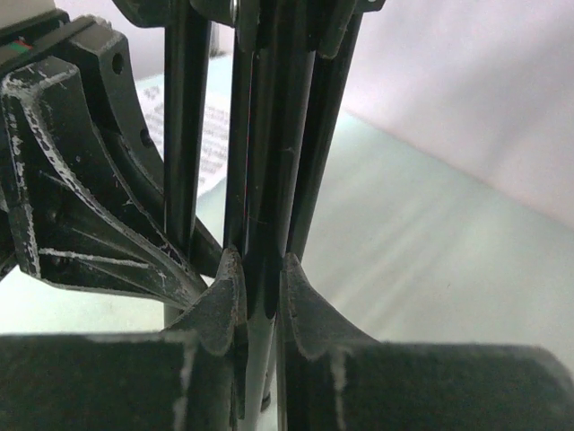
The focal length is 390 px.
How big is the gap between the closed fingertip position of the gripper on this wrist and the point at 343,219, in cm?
37.4

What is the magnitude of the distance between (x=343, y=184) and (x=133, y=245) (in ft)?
1.435

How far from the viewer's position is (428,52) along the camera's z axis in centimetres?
59.0

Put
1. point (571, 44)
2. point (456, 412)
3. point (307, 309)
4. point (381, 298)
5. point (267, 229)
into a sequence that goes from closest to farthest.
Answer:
1. point (456, 412)
2. point (307, 309)
3. point (267, 229)
4. point (381, 298)
5. point (571, 44)

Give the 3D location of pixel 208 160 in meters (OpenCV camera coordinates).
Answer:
(-0.116, -0.081, 0.562)

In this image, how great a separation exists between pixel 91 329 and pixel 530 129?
601 mm

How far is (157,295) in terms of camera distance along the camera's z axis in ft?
0.580

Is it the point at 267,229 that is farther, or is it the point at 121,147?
the point at 121,147

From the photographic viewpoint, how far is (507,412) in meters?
0.032

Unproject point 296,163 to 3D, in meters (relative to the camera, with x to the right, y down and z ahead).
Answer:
(0.002, -0.015, 0.111)

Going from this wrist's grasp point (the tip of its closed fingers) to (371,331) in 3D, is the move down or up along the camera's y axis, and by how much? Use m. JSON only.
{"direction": "down", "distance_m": 0.101}

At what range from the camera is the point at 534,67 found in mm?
515

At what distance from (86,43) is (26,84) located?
3.1cm

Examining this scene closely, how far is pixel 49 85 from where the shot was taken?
0.112 meters

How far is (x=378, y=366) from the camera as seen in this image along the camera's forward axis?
3.3 centimetres

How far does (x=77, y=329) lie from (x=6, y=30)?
30.4 centimetres

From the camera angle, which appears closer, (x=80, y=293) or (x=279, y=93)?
(x=279, y=93)

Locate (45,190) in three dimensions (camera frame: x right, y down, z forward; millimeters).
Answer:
(-89, -9, 136)

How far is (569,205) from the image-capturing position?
1.825ft

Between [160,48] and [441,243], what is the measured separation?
2.152 ft

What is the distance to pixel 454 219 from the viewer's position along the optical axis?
21.41 inches

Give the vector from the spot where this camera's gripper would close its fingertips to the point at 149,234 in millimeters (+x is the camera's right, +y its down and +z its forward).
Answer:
(-48, -9, 7)

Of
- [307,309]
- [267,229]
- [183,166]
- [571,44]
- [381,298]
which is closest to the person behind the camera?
[307,309]

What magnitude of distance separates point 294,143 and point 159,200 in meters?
0.079

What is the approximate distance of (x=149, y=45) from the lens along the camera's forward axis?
762 millimetres

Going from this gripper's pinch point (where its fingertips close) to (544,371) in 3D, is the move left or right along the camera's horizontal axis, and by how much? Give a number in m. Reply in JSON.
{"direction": "right", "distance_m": 0.031}

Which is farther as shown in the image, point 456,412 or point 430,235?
point 430,235
